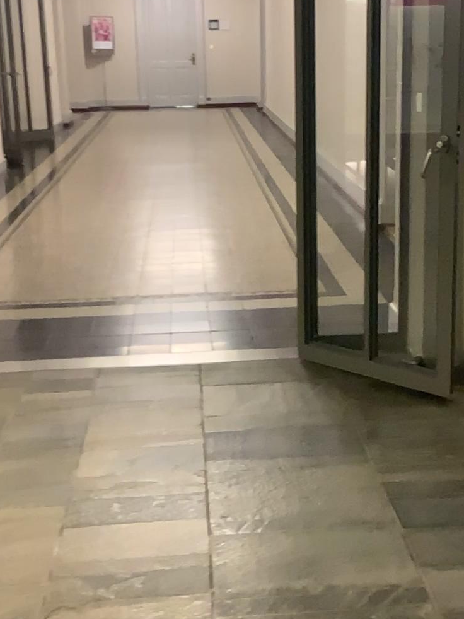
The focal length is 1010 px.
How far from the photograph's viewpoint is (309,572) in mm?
2879

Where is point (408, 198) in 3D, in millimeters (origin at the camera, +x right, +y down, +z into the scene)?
(697, -436, 3942)

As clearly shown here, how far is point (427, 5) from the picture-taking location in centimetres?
375

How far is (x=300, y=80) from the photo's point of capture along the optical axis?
427cm

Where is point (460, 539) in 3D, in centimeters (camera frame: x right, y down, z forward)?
(69, 69, 303)

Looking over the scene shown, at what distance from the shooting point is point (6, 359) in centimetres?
466

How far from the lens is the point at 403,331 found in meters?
4.27

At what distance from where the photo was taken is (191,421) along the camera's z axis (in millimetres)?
3968

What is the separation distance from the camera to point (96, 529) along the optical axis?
3149 millimetres

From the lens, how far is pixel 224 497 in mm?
3342

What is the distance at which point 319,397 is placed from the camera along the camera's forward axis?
4178 mm
